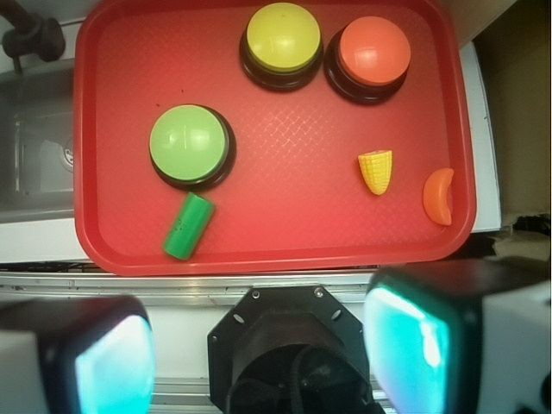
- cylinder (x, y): 188,226
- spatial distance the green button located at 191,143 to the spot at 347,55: 171 mm.
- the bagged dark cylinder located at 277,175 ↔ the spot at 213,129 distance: No bagged dark cylinder visible.
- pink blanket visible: N.
